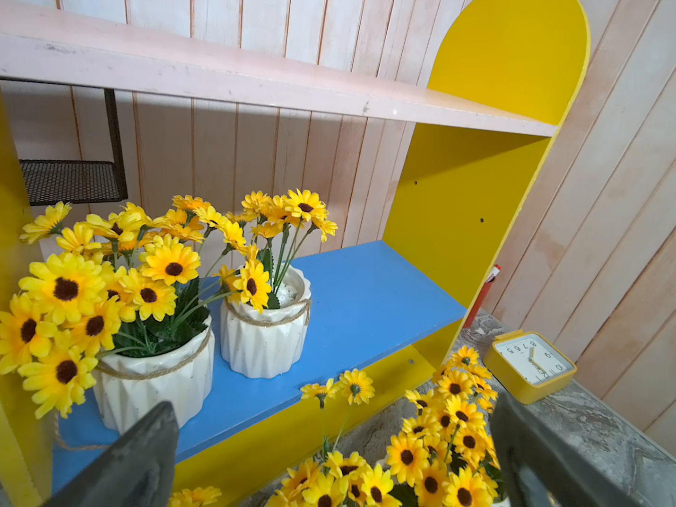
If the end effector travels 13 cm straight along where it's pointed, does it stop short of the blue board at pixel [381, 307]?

Yes

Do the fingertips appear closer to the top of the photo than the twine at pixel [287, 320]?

No

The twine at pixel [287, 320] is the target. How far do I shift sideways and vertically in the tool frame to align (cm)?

Left by 4.4 cm; down by 11.6 cm

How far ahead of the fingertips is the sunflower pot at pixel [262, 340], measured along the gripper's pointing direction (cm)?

15.7 cm

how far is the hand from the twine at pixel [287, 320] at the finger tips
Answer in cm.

20.7 cm

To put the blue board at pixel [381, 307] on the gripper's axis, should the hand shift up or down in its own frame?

Down

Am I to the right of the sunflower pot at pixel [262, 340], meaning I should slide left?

Yes

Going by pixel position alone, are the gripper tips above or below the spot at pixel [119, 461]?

Above

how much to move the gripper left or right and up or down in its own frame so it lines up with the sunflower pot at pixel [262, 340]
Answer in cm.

Left by 6.7 cm; down by 12.9 cm

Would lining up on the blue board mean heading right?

Yes

